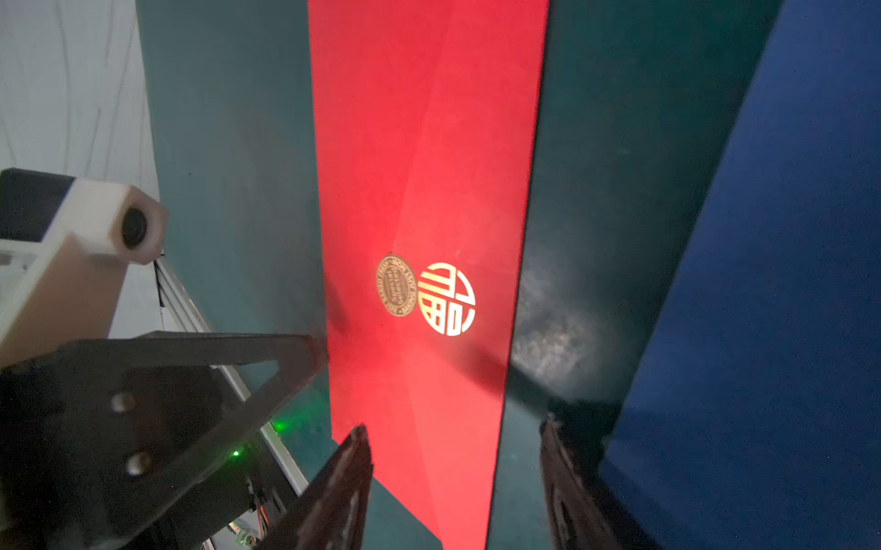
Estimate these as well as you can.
Relative move from jaws to the gold seal?
Looks like 22mm to the left, 28mm up and 49mm forward.
Work out how far left or right the red envelope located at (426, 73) is from the claw.
Roughly 8mm to the left.
whats the distance to the gold emblem located at (448, 306) from the gripper fingers
About 42mm.
The red envelope relative to the end effector axis, up/down, as seen from the wrist camera?
That's 96mm up, gripper frame.
What distance separates the red envelope from the camera?
The red envelope sits about 99mm away.
